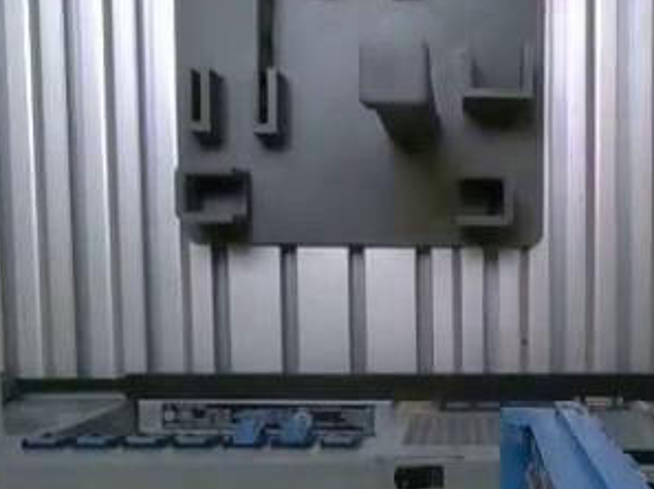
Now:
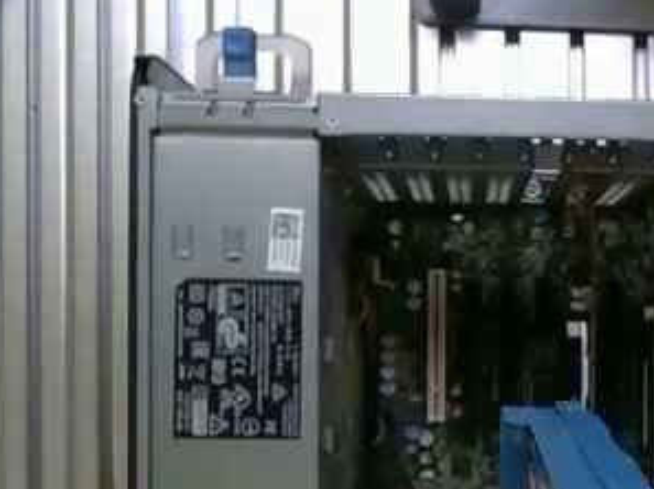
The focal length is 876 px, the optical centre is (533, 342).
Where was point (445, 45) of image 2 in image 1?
[218, 259]
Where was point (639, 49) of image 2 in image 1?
[423, 259]
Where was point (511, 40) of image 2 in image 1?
[288, 253]
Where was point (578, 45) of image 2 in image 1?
[358, 254]
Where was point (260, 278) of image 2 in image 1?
out of view
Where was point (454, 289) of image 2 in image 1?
out of view
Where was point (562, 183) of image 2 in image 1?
hidden
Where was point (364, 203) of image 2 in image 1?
hidden
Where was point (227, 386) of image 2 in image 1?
out of view
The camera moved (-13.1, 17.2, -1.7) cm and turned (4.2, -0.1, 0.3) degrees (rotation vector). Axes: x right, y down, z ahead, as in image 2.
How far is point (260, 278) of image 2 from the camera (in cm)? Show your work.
In image 1: out of view, so can't triangulate
Depth by eye ≈ 35.1 cm
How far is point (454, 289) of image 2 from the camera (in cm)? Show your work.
In image 1: out of view, so can't triangulate
Depth by eye ≈ 49.7 cm
